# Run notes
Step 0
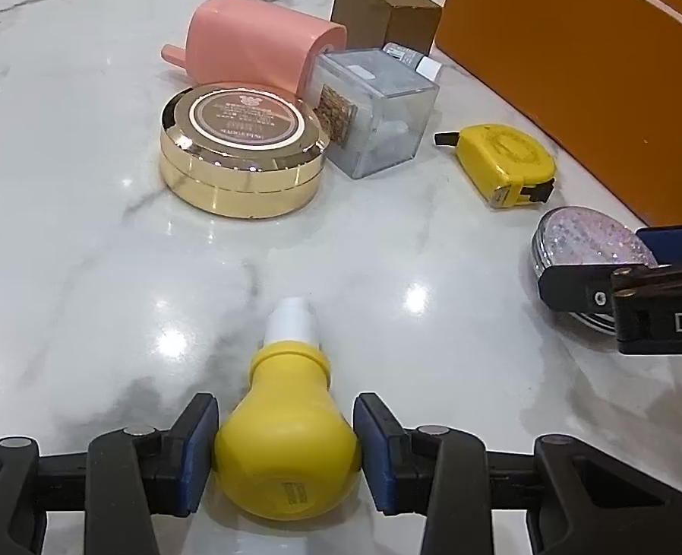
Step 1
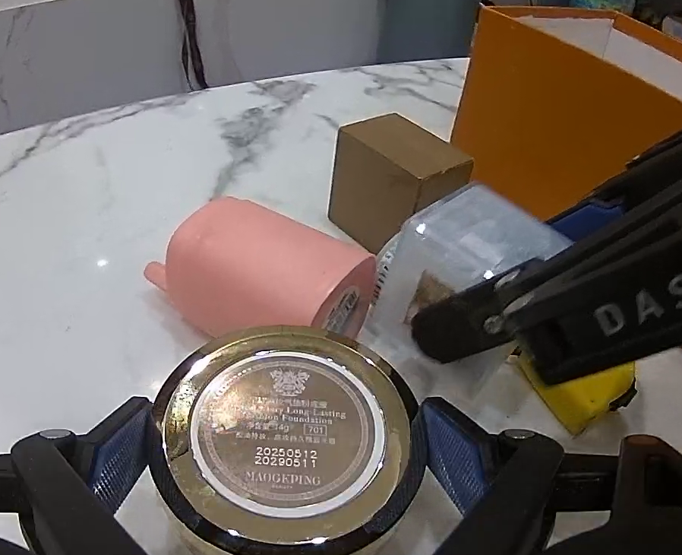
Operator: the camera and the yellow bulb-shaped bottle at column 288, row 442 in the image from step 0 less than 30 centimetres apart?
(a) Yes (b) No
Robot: (a) Yes
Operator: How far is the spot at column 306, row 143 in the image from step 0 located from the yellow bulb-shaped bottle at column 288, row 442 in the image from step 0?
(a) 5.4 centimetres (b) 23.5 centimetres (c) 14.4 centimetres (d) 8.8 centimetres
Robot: (c) 14.4 centimetres
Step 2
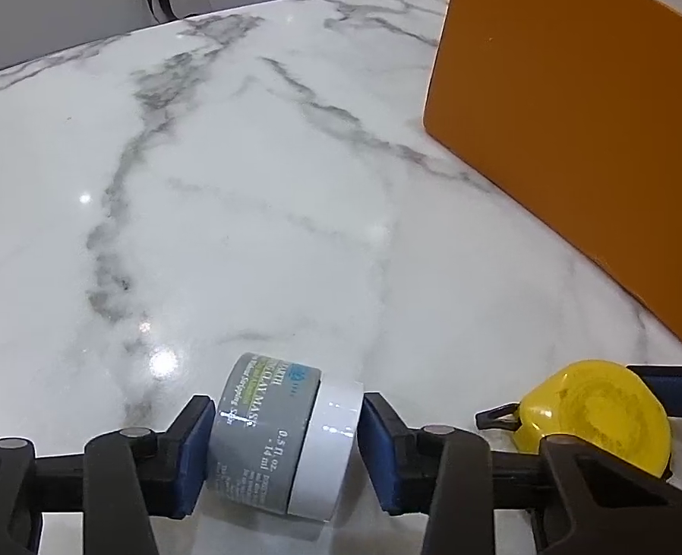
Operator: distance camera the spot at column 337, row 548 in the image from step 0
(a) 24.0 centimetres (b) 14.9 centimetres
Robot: (b) 14.9 centimetres
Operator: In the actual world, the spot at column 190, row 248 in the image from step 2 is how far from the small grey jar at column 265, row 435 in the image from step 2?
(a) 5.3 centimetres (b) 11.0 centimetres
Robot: (b) 11.0 centimetres
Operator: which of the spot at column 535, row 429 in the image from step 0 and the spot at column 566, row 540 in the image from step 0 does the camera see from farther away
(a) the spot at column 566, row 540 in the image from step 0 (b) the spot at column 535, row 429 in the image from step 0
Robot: (b) the spot at column 535, row 429 in the image from step 0
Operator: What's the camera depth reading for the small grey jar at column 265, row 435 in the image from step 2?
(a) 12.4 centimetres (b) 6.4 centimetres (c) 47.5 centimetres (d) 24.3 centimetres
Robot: (a) 12.4 centimetres
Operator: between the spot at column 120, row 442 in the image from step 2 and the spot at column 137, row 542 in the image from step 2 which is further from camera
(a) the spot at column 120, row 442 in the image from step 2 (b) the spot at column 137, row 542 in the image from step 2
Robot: (a) the spot at column 120, row 442 in the image from step 2
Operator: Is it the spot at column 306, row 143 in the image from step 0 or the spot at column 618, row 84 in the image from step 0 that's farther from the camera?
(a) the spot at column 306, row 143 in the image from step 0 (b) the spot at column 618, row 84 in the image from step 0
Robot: (b) the spot at column 618, row 84 in the image from step 0
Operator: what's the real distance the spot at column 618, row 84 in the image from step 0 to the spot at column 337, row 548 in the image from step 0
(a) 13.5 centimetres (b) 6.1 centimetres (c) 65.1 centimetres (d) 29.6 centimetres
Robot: (d) 29.6 centimetres
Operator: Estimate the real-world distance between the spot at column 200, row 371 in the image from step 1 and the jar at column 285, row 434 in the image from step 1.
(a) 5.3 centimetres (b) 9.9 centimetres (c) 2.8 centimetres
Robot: (c) 2.8 centimetres
